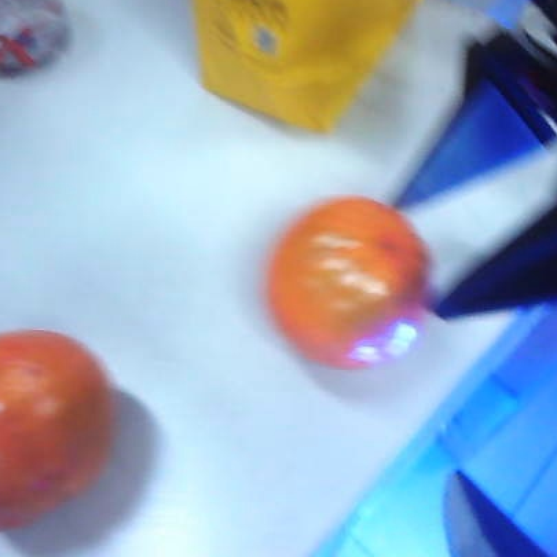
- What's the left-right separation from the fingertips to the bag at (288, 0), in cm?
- Right: 1.8 cm
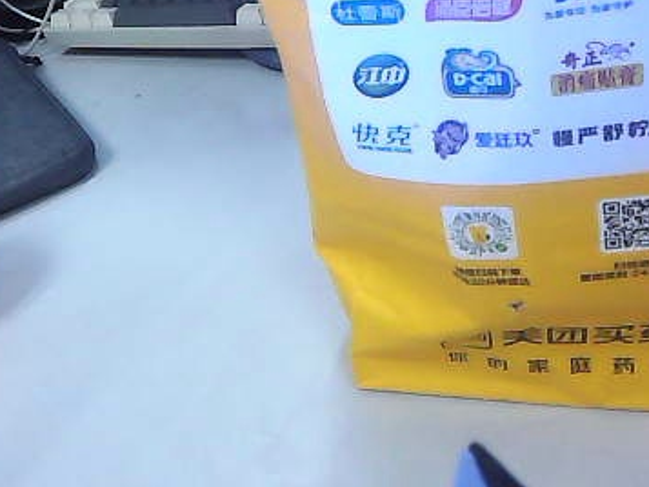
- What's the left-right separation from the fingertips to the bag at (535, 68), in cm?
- Right: 8.7 cm
